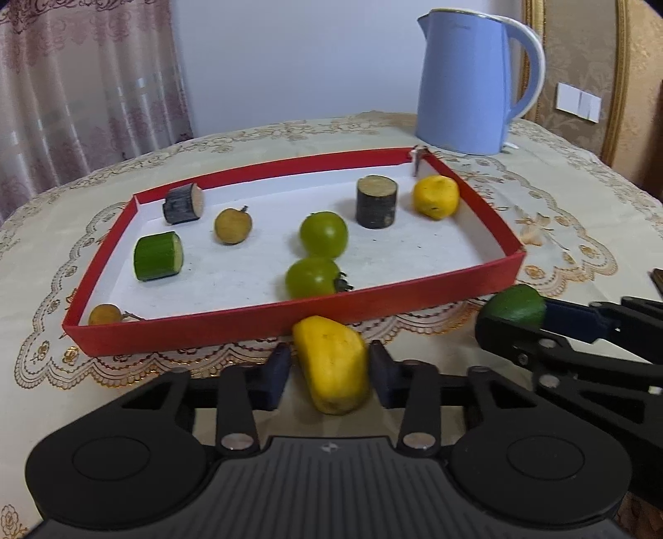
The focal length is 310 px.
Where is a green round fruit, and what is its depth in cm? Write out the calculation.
Pixel: (323, 231)
Edges: (299, 231), (347, 236)
Size in pixels = √((347 − 299)² + (236 − 231)²) = 48 px
True size ≈ 3.4 cm
Distance = focal length × true size ÷ size in pixels = 310 × 3.4 ÷ 48 = 22.0 cm
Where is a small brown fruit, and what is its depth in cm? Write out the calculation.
Pixel: (233, 223)
Edges: (214, 228), (252, 223)
Size in pixels = √((252 − 214)² + (228 − 223)²) = 38 px
True size ≈ 3.1 cm
Distance = focal length × true size ÷ size in pixels = 310 × 3.1 ÷ 38 = 25.3 cm
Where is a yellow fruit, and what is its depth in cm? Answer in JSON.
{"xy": [332, 352], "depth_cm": 14.5}
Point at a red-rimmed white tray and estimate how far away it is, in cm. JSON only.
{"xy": [226, 294], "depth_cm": 20.7}
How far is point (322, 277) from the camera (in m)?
0.177
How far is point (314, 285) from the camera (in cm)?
17.6
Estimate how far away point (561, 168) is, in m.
0.394
